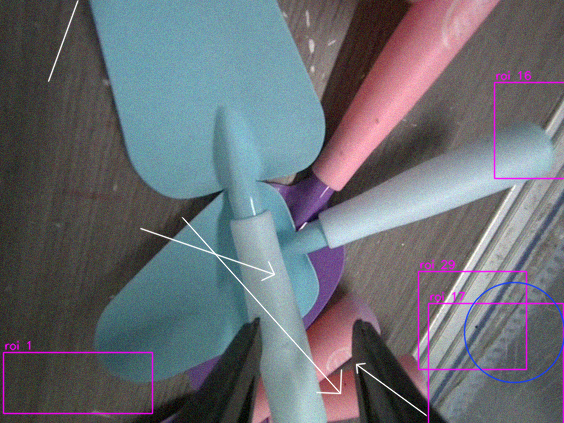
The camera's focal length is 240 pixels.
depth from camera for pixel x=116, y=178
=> 0.098 meters.
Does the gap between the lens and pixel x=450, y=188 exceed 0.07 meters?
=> Yep.
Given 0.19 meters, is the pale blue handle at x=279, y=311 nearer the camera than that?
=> Yep.
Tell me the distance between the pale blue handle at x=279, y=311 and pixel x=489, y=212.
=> 0.168 meters.
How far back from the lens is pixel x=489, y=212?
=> 0.157 meters.
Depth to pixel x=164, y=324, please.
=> 0.104 meters.
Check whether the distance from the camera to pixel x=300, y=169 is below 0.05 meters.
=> Nope.
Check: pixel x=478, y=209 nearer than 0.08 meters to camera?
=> Nope.
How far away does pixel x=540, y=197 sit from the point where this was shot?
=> 0.164 meters.
